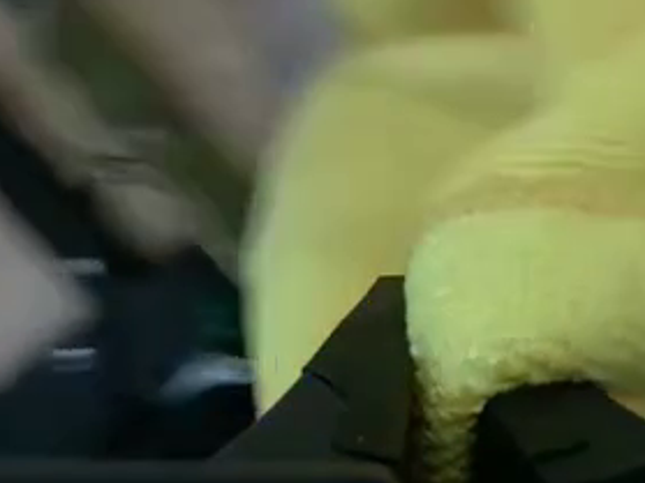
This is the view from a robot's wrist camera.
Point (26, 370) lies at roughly 12.3 inches from the camera.
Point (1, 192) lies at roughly 11.2 inches from the camera.
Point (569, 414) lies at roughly 2.6 inches from the camera.
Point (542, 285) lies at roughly 3.1 inches from the camera.
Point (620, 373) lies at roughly 3.0 inches from the camera.
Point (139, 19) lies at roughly 10.1 inches from the camera.
